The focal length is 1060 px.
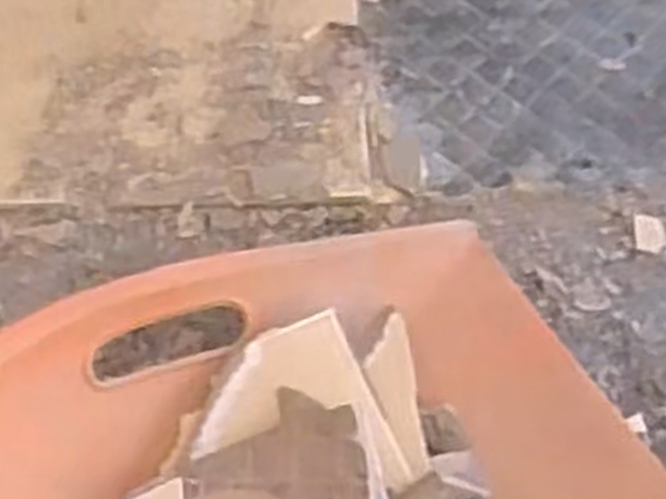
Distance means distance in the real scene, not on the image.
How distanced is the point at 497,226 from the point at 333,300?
0.448 ft

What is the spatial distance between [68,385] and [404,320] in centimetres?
19.5

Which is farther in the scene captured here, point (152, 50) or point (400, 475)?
point (152, 50)

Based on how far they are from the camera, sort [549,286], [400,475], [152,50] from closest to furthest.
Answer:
[400,475], [549,286], [152,50]

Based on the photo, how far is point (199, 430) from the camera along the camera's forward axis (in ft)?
1.81

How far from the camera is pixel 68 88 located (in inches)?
27.76

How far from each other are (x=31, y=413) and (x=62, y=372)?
2.6 cm

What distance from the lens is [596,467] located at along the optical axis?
0.58m

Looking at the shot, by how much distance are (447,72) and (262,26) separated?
0.13 metres

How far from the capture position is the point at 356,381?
0.57 meters

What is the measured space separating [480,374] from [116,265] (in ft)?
0.76

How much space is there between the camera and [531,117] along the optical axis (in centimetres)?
71.6

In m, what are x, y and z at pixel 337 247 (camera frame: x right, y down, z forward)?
(0.002, -0.001, 0.600)

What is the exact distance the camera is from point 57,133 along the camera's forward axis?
0.69 m

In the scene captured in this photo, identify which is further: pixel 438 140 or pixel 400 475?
pixel 438 140

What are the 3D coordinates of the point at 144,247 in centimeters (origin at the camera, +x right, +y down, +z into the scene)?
(-12.0, -0.1, 66.1)

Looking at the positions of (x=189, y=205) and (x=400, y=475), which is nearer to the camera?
(x=400, y=475)

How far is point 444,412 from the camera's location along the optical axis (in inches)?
22.92

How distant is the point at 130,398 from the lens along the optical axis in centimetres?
54.7

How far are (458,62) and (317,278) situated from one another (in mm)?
225

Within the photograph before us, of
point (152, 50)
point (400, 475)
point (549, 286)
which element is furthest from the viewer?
point (152, 50)

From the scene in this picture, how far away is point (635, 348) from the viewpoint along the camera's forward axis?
0.63 metres

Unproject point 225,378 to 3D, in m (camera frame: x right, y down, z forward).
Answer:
(-0.058, 0.069, 0.561)
